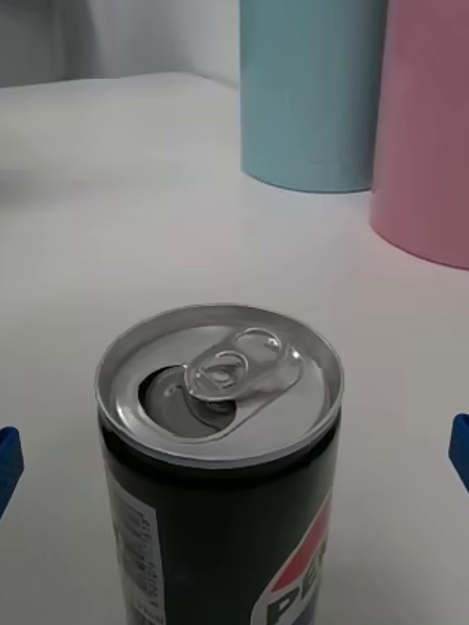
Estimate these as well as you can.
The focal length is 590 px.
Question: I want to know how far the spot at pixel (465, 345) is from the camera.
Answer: About 31.2 centimeters

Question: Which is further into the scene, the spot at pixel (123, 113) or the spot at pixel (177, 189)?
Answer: The spot at pixel (123, 113)

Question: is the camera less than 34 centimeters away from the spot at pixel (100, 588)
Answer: Yes

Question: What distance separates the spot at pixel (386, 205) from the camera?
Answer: About 40.8 centimeters

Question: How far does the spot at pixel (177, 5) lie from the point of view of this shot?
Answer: About 96.9 centimeters

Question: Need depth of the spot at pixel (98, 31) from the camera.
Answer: About 130.6 centimeters

